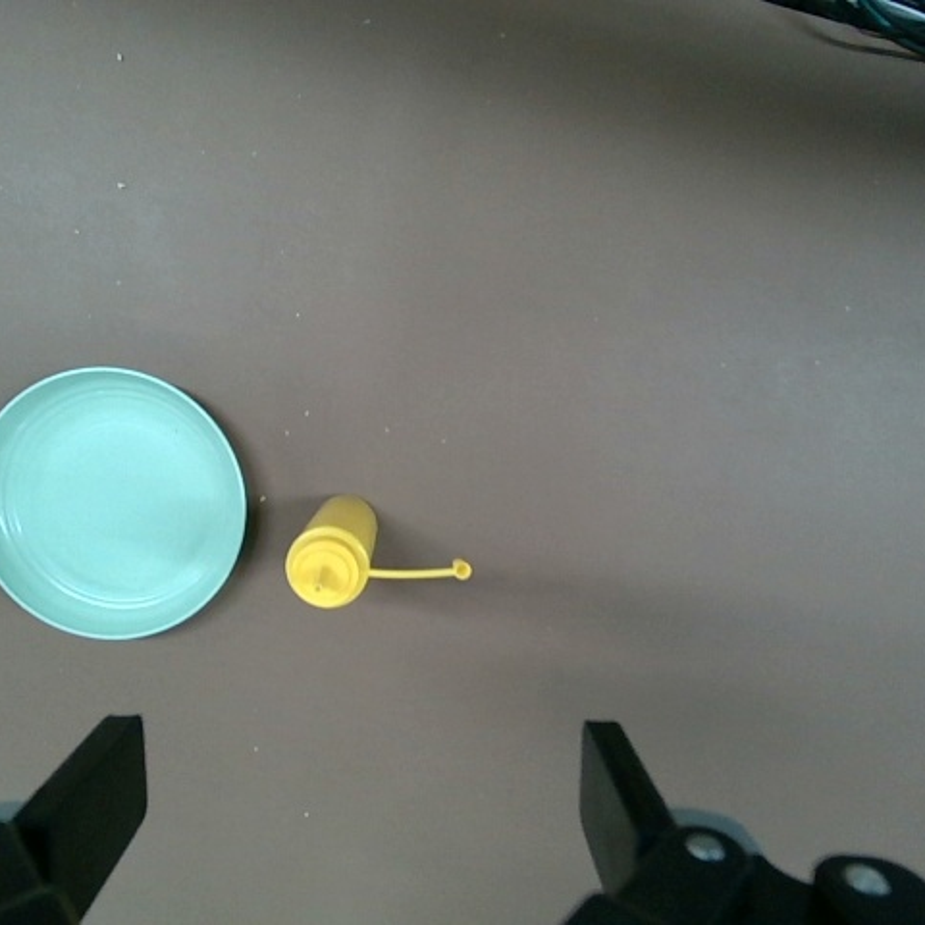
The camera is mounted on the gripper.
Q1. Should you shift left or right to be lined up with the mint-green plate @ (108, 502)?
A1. The side of the gripper that the mint-green plate @ (108, 502) is on is the left.

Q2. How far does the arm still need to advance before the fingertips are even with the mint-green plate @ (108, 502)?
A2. Looking down the gripper's axis, the fingertips are behind the mint-green plate @ (108, 502) by 15.4 in.

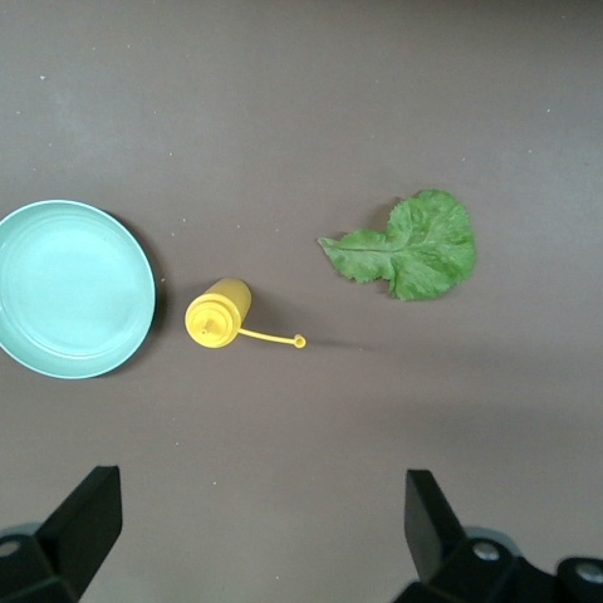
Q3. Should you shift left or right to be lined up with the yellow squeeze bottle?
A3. The side of the gripper that the yellow squeeze bottle is on is the left.

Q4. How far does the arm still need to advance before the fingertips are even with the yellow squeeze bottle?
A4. Looking down the gripper's axis, the fingertips are behind the yellow squeeze bottle by 9.7 in.

